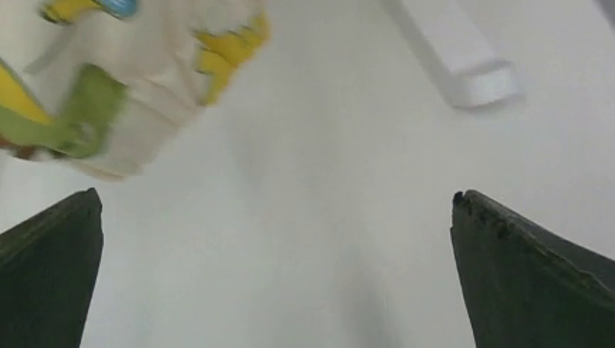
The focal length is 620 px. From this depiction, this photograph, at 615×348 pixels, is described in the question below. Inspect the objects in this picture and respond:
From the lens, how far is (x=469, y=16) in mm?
333

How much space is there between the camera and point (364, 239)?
0.291m

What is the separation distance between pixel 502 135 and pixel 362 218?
3.43 inches

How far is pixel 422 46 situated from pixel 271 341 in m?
0.174

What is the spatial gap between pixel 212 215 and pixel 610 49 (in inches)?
9.35

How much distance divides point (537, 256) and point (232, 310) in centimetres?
19.1

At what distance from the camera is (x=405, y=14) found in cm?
34.1

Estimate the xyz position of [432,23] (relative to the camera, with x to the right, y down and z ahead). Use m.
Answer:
(0.068, -0.082, 0.334)

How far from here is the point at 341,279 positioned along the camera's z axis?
11.08 inches

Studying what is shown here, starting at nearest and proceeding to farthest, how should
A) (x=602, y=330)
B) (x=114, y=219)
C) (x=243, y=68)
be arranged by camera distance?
(x=602, y=330), (x=114, y=219), (x=243, y=68)

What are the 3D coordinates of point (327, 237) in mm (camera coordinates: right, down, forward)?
(9, 29, 291)

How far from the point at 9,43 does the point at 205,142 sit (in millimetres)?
181

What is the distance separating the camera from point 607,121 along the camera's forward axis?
0.323 meters

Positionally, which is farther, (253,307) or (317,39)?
(317,39)

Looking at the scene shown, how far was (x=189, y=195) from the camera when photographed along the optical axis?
0.302 meters

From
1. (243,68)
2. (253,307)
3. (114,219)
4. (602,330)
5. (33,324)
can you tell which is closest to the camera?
(602,330)

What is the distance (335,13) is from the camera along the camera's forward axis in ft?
1.178

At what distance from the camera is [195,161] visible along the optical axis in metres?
0.311

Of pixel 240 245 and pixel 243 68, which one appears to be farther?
pixel 243 68

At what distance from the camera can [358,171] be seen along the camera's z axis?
0.309 metres

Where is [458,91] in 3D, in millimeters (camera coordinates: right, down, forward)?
(77, -43, 317)

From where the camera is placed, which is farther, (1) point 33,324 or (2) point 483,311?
(2) point 483,311

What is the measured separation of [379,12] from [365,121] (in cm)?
7.8
